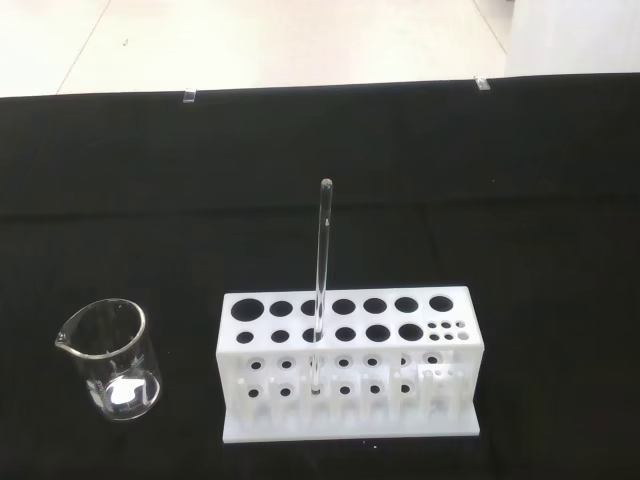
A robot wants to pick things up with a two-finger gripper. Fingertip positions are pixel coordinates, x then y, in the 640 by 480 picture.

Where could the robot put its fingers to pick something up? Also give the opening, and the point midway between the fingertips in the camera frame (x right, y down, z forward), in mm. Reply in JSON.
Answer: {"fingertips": [[309, 211], [341, 209]], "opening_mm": 23, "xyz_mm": [2, -22, 450]}

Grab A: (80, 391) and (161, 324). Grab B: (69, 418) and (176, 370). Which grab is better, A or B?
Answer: A

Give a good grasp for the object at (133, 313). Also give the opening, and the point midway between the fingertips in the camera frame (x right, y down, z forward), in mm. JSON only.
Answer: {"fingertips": [[55, 368], [157, 328]], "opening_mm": 90, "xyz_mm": [-192, 96, 548]}

